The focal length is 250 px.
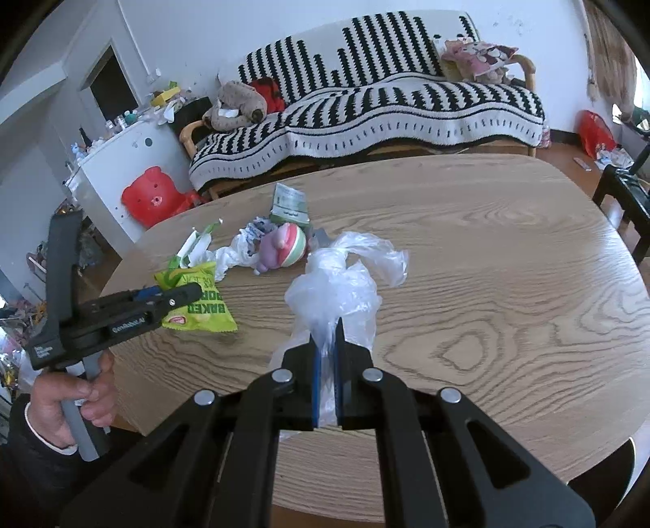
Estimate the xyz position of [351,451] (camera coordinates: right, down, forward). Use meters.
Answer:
(0.021, 0.150, 0.160)

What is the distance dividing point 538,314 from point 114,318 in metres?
0.36

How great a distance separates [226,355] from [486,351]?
0.897ft

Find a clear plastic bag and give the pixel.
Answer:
(337, 284)

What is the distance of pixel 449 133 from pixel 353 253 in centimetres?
83.5

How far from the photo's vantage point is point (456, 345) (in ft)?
0.64

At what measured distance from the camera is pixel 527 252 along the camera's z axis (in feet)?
0.74

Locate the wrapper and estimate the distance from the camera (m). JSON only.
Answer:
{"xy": [203, 309], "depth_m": 0.224}

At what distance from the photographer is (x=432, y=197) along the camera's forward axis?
1.114 feet

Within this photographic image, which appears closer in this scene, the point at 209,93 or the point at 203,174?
the point at 203,174

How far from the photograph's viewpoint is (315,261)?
0.558 ft

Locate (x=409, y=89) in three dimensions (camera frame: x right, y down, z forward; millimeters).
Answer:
(326, -694, 757)

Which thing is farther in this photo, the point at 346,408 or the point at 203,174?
the point at 203,174

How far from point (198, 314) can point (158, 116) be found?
1774mm

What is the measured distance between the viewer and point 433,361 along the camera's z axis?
0.19 m

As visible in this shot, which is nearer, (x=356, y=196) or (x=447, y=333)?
(x=447, y=333)

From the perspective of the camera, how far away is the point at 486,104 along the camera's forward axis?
61.6 cm

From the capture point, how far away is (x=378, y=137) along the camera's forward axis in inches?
32.19

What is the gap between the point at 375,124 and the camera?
2.590 ft
